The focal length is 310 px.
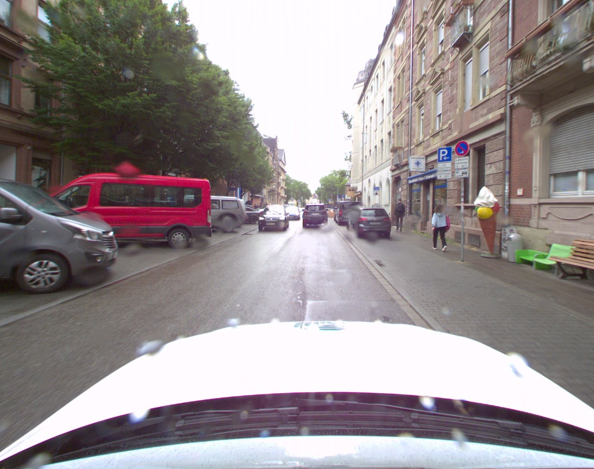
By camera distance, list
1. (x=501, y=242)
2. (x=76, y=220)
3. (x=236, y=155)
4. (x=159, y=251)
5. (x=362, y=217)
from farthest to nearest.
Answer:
(x=236, y=155) > (x=362, y=217) > (x=159, y=251) > (x=501, y=242) > (x=76, y=220)

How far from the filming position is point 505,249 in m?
8.39

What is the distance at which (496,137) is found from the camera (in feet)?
29.6

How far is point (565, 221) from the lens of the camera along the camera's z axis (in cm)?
668

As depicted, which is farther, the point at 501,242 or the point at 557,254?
the point at 501,242

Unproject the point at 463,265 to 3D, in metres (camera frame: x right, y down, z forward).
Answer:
(4.12, 0.75, 7.48)

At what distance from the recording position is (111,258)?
6.24 metres

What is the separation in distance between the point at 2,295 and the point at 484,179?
12.1 meters

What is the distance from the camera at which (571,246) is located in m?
6.43

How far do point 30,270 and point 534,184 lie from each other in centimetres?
1102

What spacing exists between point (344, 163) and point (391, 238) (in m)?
47.7

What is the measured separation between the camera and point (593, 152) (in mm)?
6100

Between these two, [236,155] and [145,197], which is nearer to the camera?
[145,197]

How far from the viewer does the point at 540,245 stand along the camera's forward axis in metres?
7.43

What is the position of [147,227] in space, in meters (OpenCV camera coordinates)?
(-4.92, -0.26, 10.65)

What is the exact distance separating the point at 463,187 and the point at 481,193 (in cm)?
343

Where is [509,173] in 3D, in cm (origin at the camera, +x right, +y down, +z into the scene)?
(629, -179, 863)

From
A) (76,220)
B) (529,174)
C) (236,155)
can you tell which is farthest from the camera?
(236,155)

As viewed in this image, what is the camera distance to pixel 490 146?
9.38 metres

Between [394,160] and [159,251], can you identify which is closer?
[159,251]

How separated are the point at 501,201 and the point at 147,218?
11211 mm

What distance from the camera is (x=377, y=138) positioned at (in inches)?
1137

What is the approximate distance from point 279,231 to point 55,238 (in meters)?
13.6
